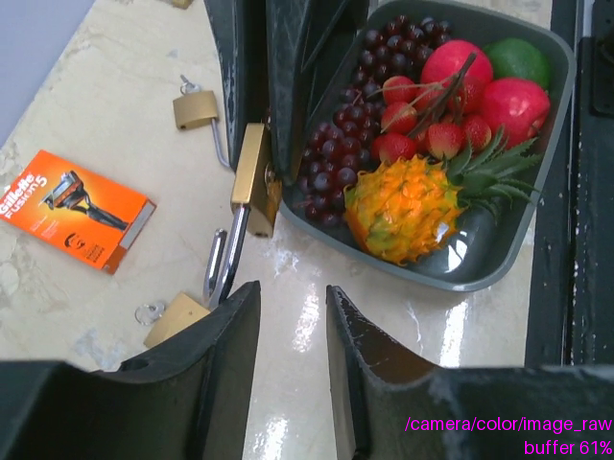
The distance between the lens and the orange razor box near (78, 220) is 17.3 inches.
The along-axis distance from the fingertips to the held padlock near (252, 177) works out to 0.7 inches.
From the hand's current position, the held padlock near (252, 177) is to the left.
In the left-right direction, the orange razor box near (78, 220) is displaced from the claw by 10.6 inches to the left.
